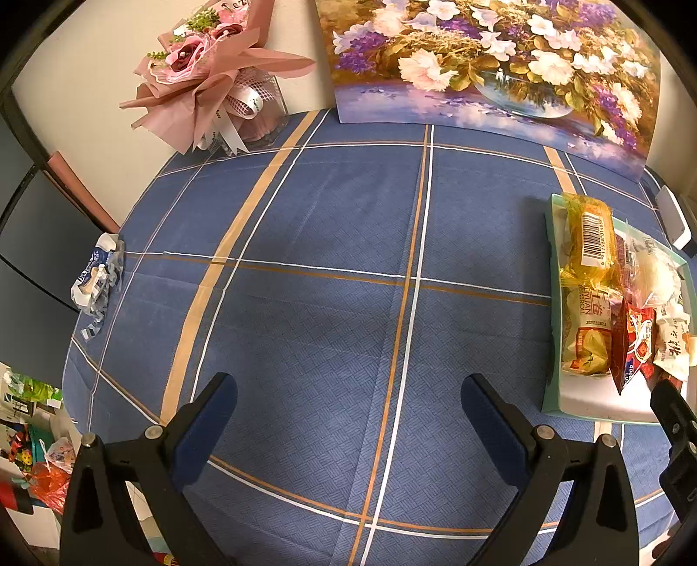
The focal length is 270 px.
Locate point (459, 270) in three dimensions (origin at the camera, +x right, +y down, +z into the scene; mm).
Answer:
(105, -27, 235)

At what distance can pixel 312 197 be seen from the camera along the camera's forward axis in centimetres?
31.8

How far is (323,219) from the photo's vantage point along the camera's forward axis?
0.968 ft

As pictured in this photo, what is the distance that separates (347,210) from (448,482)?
28.9cm

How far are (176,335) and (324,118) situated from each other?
1.465 ft

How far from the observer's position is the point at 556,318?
0.178 meters

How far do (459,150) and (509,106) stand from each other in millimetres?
132

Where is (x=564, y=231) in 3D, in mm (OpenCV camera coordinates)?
(216, -67, 195)

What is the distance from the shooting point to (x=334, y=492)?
0.172 metres

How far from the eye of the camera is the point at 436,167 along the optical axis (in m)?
0.302

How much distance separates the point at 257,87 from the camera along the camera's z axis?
0.286 meters

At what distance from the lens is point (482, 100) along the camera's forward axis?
28.6cm

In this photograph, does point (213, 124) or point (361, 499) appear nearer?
point (361, 499)

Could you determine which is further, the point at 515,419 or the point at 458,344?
the point at 458,344

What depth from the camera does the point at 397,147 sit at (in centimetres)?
33.5

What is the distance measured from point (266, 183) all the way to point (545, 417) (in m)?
0.434

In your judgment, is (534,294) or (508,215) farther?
(508,215)

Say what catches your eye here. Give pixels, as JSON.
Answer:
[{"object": "pink bouquet", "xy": [208, 79]}, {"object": "tray", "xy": [601, 404]}, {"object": "crumpled blue-white wrapper", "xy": [98, 278]}]
